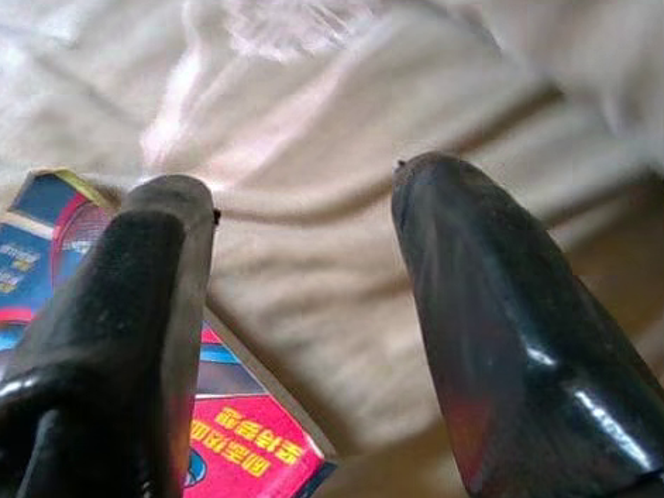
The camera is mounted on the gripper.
<question>I want to know how far the surface at (502, 233) is from the camera.</question>
<answer>6.9 centimeters</answer>
<question>I want to know how far the surface at (613, 153) is from the camera.</question>
<answer>16.8 centimeters</answer>
<question>Give the 3D distance separating the surface at (502, 233) and the surface at (379, 76).</question>
<answer>13.4 centimeters</answer>
<question>How far back from the lens is the surface at (296, 381)?</question>
<answer>17.8 centimeters</answer>
<question>depth check: the surface at (413, 270) vs the surface at (379, 76), which is farther</question>
<answer>the surface at (379, 76)</answer>
<question>Could you estimate how far the surface at (354, 67) is from the camera?</question>
<answer>19.5 centimeters</answer>
<question>Find the distance between the surface at (4, 14) and the camera.</question>
<answer>26.9 centimeters</answer>
